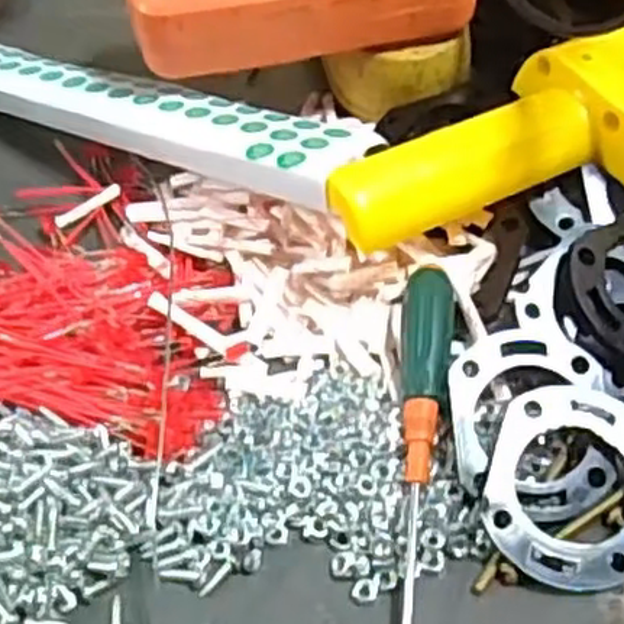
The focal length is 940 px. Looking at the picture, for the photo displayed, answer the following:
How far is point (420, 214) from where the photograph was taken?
0.301 meters

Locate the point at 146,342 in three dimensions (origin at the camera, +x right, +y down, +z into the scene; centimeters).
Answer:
(-5.5, 1.0, 31.4)

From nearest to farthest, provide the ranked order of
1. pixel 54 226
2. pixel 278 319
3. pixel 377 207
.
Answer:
pixel 377 207 < pixel 278 319 < pixel 54 226

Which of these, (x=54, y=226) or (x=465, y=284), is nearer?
(x=465, y=284)

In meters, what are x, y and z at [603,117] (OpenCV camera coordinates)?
(0.099, -0.066, 0.318)

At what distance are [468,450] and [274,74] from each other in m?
0.208

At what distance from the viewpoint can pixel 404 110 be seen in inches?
14.63

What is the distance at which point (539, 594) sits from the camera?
0.269m

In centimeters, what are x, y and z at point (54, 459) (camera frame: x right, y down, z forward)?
(-7.8, 4.5, 28.6)

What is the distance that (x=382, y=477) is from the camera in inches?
11.21

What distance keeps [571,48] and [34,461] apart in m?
0.227

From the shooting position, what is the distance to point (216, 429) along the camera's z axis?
30.2 cm

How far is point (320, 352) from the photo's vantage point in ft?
1.047

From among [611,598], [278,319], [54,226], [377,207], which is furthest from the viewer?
[54,226]

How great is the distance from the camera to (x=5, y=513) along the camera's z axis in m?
0.271

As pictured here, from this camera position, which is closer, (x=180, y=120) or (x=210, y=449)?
(x=210, y=449)

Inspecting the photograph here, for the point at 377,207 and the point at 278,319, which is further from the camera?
the point at 278,319

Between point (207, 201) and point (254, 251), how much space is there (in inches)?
1.05

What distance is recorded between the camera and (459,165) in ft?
1.000

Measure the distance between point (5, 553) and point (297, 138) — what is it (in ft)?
0.523

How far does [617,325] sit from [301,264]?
11.0 centimetres

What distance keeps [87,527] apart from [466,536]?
0.369 ft

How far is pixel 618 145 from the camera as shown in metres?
0.316
